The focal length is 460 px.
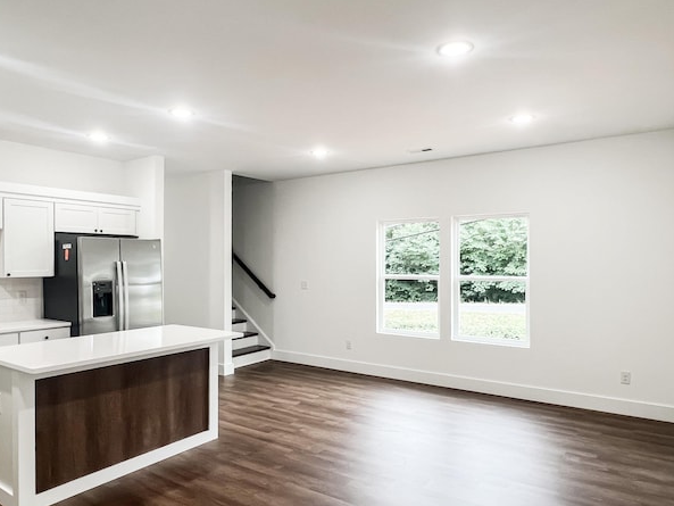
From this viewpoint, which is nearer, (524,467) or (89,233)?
(524,467)

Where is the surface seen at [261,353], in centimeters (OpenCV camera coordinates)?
(-112, 149, 687)

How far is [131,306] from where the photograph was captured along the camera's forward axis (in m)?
4.72

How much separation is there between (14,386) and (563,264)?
472 cm

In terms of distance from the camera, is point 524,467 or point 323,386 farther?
point 323,386

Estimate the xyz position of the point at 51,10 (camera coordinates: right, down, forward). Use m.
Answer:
(-1.32, -1.12, 2.15)

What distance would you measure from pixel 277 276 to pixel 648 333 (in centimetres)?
461

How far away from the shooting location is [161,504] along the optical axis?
110 inches

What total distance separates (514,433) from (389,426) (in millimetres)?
1054

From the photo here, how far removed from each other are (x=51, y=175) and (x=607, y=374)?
6000 mm

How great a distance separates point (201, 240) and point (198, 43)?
4.10m

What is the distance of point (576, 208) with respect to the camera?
4700 millimetres

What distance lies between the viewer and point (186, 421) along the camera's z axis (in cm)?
362

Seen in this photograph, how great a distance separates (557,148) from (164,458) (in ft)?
15.1

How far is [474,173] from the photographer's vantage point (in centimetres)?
530

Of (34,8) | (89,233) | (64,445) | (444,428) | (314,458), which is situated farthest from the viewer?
(89,233)

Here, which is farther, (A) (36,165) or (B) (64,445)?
(A) (36,165)

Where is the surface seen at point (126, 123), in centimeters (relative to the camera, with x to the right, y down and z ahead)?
(-179, -110, 393)

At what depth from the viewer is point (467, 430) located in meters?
4.02

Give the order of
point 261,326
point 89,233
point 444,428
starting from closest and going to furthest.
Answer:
point 444,428
point 89,233
point 261,326

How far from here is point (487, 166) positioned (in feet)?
17.1

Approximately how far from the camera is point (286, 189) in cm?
689

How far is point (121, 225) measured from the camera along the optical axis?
5131mm
